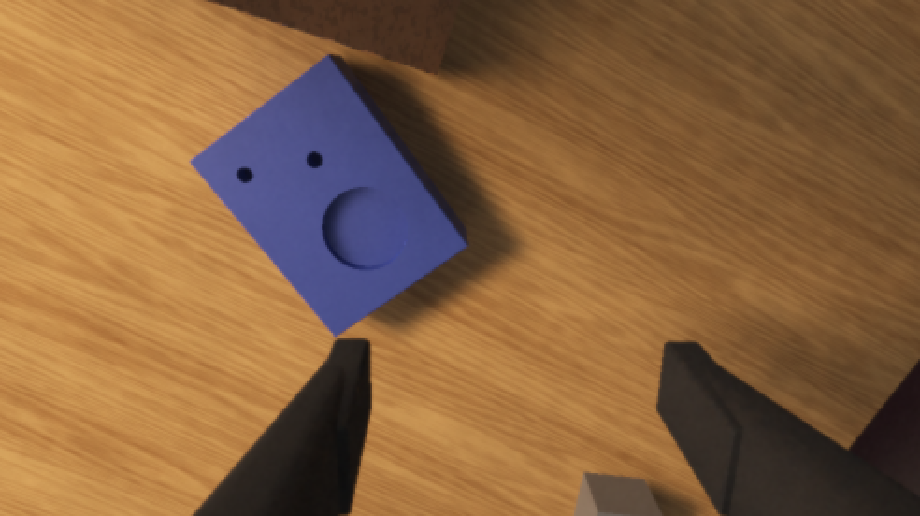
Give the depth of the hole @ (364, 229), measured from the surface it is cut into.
Roughly 0.6 cm
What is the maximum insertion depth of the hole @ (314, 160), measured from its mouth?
Roughly 1.0 cm
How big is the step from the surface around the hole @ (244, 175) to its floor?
Roughly 1.0 cm
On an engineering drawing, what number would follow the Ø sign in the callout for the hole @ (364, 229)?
Roughly 3.4 cm
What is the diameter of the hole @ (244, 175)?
Roughly 0.6 cm
